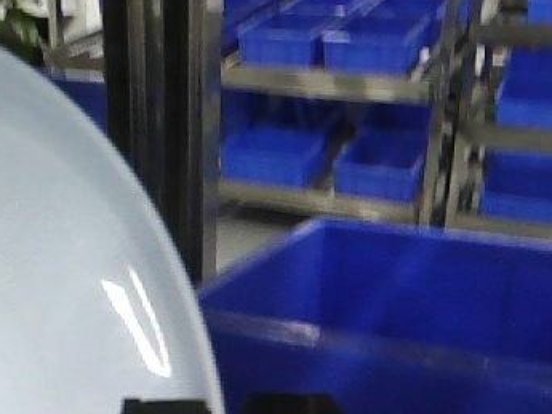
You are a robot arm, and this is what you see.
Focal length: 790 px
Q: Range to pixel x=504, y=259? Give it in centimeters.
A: 89.2 cm
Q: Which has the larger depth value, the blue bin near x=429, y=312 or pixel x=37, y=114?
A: The blue bin near x=429, y=312
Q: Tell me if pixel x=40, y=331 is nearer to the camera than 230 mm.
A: Yes
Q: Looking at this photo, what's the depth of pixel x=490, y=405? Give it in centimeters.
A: 49.4 cm
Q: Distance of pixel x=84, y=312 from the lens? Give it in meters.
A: 0.149 m
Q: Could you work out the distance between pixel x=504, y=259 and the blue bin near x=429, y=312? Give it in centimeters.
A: 11.1 cm
